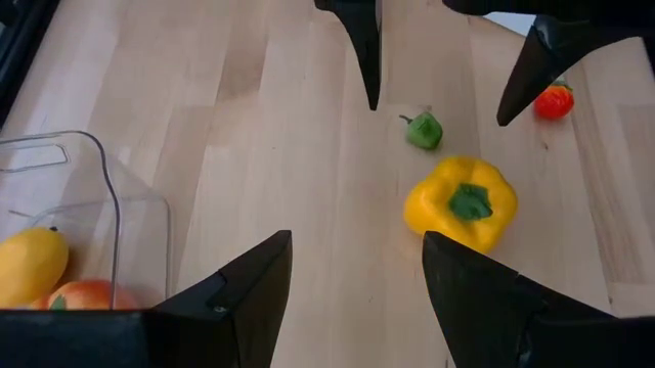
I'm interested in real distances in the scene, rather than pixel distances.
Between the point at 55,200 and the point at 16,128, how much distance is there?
0.382 ft

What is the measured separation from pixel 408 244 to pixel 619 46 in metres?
0.335

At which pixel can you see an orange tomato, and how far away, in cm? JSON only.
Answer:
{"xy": [87, 294], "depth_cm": 24.9}

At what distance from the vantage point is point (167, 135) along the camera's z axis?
0.363m

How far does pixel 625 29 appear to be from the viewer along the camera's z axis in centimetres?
14.4

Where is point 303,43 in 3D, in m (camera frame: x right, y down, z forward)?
(-0.032, -0.173, 0.396)

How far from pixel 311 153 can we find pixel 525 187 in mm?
212

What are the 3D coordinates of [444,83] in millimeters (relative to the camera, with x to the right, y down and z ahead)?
(126, -115, 364)

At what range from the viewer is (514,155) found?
330 mm

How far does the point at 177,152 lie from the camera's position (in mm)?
355

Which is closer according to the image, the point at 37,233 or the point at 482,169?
the point at 482,169

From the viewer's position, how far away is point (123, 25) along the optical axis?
426 millimetres

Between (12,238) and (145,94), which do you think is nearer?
(12,238)

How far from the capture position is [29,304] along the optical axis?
0.276 m

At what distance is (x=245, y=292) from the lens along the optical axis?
66mm

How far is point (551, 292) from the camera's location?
0.065 m

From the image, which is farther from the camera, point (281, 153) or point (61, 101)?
point (61, 101)

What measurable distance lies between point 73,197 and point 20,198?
0.058 meters
